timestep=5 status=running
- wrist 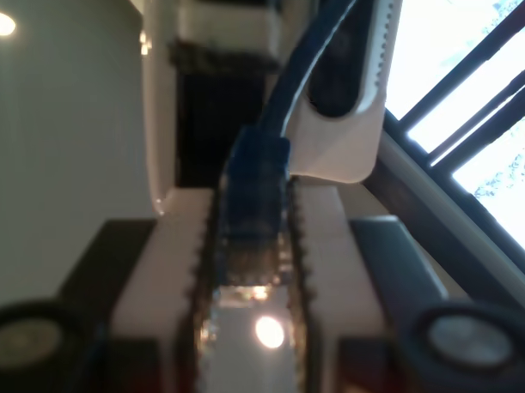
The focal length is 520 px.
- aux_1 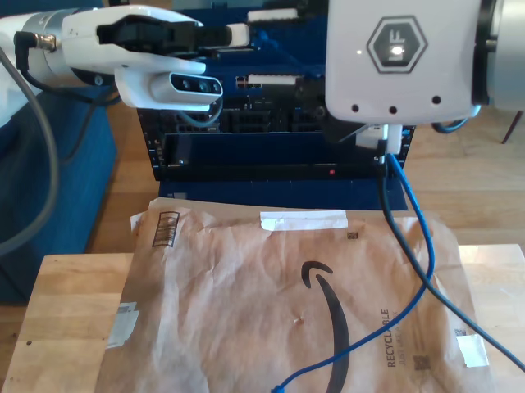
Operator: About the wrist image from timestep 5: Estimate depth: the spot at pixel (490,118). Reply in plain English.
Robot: Roughly 2.03 metres.
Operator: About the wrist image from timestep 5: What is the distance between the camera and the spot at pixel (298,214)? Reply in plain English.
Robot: 0.11 metres or so.
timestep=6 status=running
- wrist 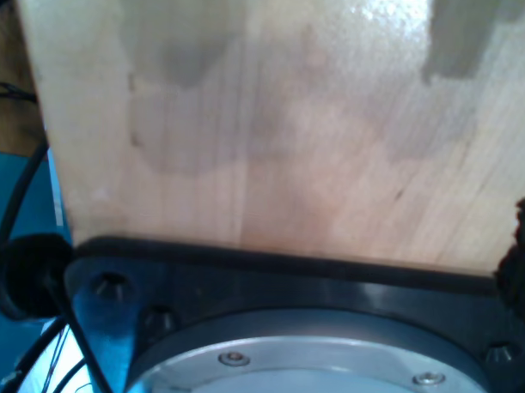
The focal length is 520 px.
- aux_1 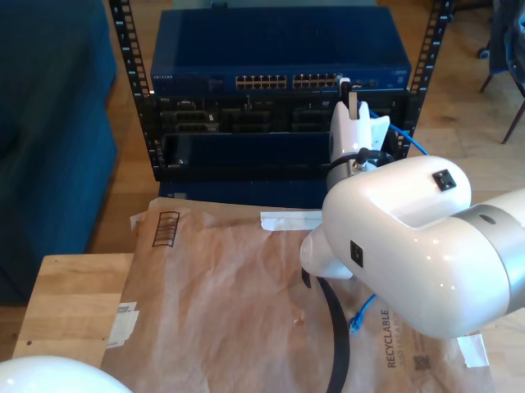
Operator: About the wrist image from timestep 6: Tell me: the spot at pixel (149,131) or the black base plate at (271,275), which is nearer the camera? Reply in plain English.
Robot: Closer: the spot at pixel (149,131)
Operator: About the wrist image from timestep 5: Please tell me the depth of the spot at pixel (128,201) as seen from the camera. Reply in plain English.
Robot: It's about 1.87 metres away.
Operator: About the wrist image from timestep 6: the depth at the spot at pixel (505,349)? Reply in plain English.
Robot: I'd estimate 0.15 metres.
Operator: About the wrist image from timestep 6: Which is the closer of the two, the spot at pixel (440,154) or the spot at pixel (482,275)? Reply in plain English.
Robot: Looks like the spot at pixel (440,154).
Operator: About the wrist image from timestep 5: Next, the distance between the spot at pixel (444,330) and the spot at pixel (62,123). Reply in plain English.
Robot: About 1.89 metres apart.
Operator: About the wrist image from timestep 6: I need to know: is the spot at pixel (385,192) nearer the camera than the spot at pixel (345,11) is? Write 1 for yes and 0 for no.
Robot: 0
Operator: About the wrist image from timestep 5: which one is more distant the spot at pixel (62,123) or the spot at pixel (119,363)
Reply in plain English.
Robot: The more distant is the spot at pixel (62,123).
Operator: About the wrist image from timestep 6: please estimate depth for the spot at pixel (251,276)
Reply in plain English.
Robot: About 0.14 metres.
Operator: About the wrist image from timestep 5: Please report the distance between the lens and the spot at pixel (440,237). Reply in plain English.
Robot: 2.09 metres or so.
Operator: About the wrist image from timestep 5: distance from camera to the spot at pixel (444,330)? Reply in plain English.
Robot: The depth is 0.07 metres.
